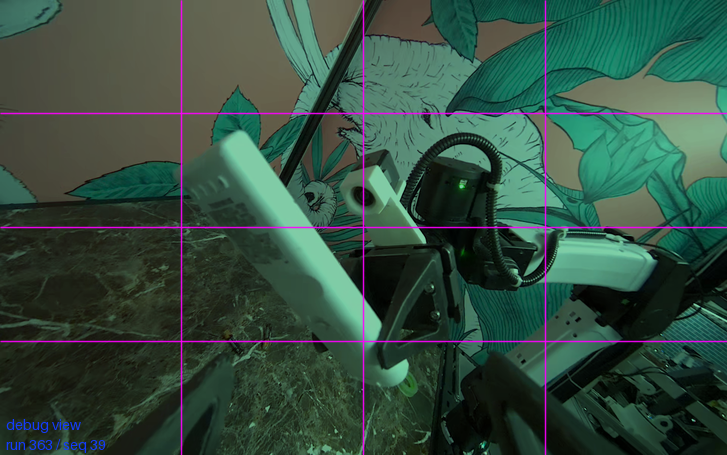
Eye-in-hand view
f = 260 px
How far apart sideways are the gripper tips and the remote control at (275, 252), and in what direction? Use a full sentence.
The lateral offset of the remote control at (275, 252) from the gripper fingertips is 0.037 m left.
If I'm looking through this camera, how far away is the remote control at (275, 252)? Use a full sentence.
Relative to the camera, the remote control at (275, 252) sits at a depth of 0.122 m.
